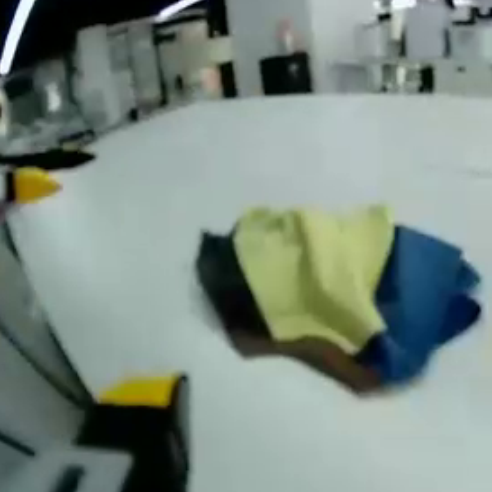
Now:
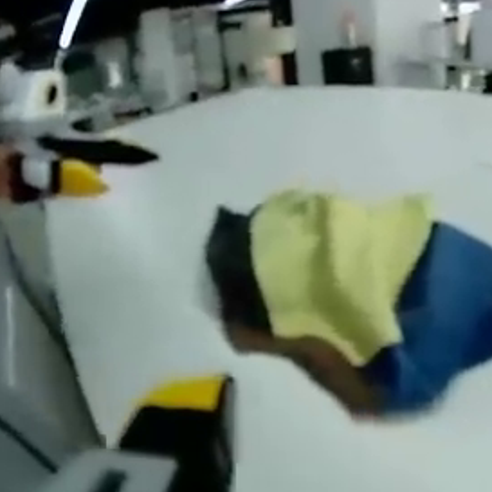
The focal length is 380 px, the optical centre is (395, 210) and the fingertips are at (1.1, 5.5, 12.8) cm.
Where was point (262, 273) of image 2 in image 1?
[255, 286]
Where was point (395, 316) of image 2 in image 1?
[376, 309]
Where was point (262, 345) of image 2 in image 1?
[264, 348]
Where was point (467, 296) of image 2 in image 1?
[432, 287]
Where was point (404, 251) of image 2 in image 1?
[374, 255]
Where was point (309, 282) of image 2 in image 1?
[299, 290]
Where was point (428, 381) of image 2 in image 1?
[413, 358]
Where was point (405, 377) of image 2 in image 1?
[394, 358]
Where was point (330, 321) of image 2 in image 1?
[322, 321]
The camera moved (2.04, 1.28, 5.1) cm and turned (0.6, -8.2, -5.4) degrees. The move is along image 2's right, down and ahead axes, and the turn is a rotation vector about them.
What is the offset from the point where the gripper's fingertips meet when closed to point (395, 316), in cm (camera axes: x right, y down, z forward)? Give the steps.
In image 1: (376, 309)
Lens distortion: small
Without the rotation = (376, 309) rotated by (-0.6, 8.2, 5.4) degrees = (421, 314)
Parallax in x = 421 - 395 = 26 px
Pixels from centre = 421 - 395 = 26 px
Depth = (focal length * move right - pixels from centre * move ahead) / parallax = (380 * 2.04 - 26 * 5.1) / 26 = (775.2 - 132.6) / 26 = 642.6 / 26 = 24.7 cm
Right of the camera ≈ 0.0 cm
Down from the camera ≈ 7.1 cm
Offset = (right, down, depth) - fingertips = (0.0, 7.1, 24.7) - (1.1, 5.5, 12.8) = (-1.1, 1.6, 11.9) cm
Between the fingers? no
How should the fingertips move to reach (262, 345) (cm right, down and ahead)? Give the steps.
In image 1: (264, 348)
Lens distortion: large, but it mostly cancels out here
Without the rotation = (264, 348) rotated by (-0.6, 8.2, 5.4) degrees = (310, 337)
Parallax in x = 310 - 262 = 48 px
Pixels from centre = 310 - 395 = -85 px
Depth = (focal length * move right - pixels from centre * move ahead) / parallax = (380 * 2.04 - (-85) * 5.1) / 48 = (775.2 - (-433.5)) / 48 = 1208.7 / 48 = 25.2 cm
Right of the camera ≈ -9.7 cm
Down from the camera ≈ 9.8 cm
Offset = (right, down, depth) - fingertips = (-9.7, 9.8, 25.2) - (1.1, 5.5, 12.8) = (-10.8, 4.3, 12.4) cm
Between the fingers? no
